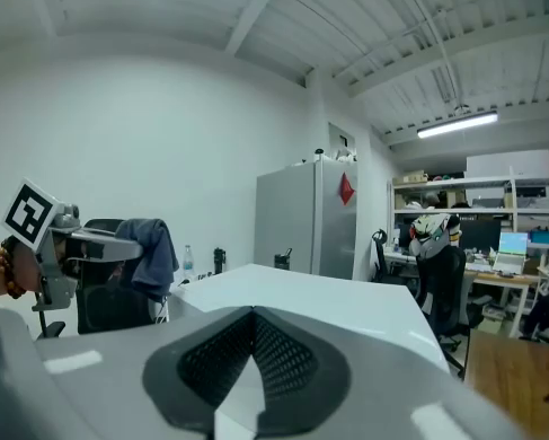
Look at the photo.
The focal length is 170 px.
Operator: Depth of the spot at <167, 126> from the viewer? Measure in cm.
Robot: Roughly 95.2 cm
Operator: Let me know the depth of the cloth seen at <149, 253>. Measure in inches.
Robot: Roughly 7.9 in
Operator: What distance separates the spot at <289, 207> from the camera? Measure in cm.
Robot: Roughly 101.1 cm
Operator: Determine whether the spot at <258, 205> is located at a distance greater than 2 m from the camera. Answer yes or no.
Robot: No
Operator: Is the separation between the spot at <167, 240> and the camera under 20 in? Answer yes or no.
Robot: Yes
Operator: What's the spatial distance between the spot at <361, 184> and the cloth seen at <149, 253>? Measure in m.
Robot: Roughly 2.068 m
